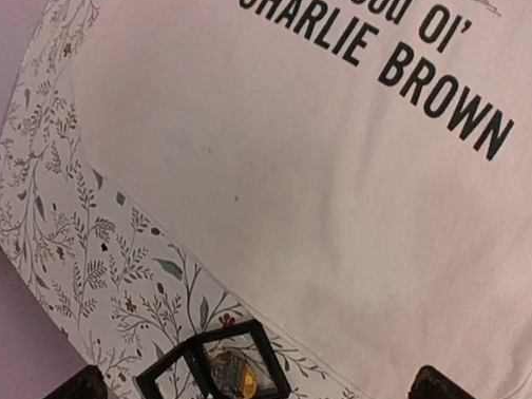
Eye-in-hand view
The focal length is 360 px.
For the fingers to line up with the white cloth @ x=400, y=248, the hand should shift 9.0 centimeters right.
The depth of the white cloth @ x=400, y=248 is 21.6 centimeters.
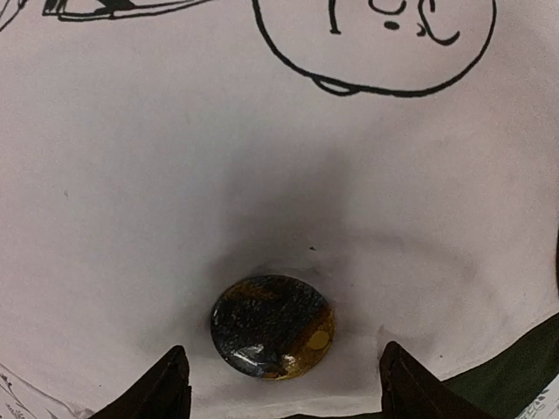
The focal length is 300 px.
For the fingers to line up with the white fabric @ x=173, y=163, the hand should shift 3.7 centimeters left.
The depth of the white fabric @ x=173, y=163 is 9.4 centimeters.
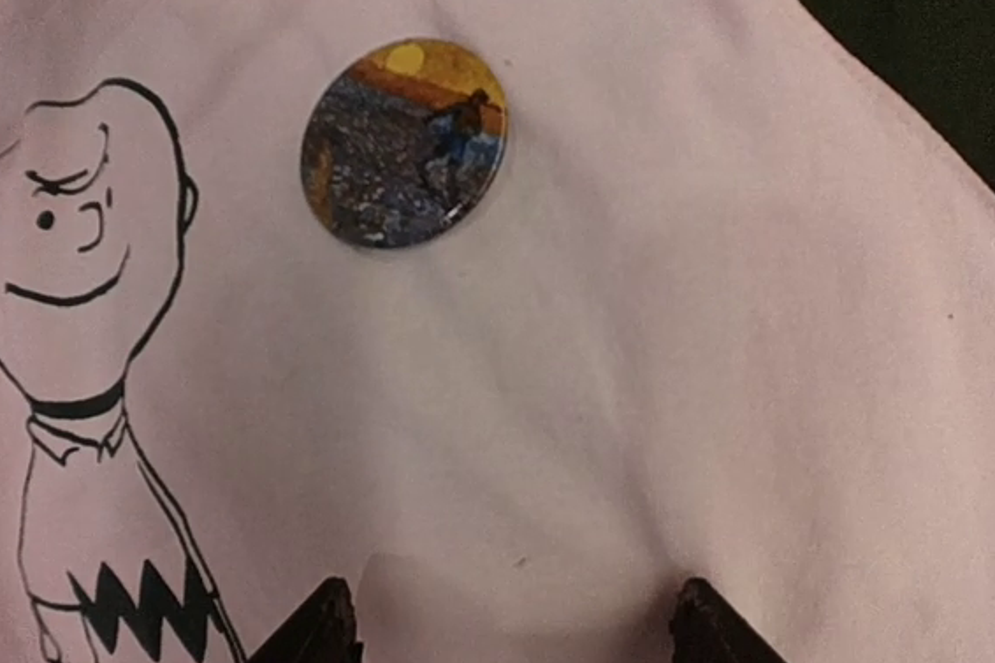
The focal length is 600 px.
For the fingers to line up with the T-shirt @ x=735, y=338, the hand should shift 3.7 centimeters right.
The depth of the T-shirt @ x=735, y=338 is 9.7 centimeters.
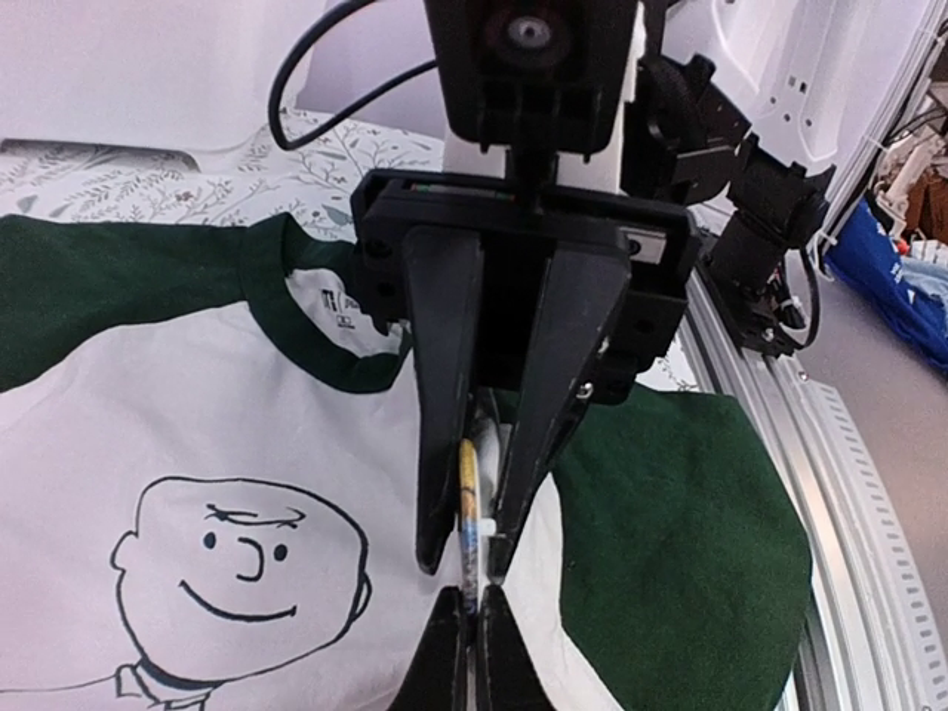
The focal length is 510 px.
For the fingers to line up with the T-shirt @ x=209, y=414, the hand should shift 11.4 centimeters left.
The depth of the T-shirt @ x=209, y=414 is 19.9 centimeters.
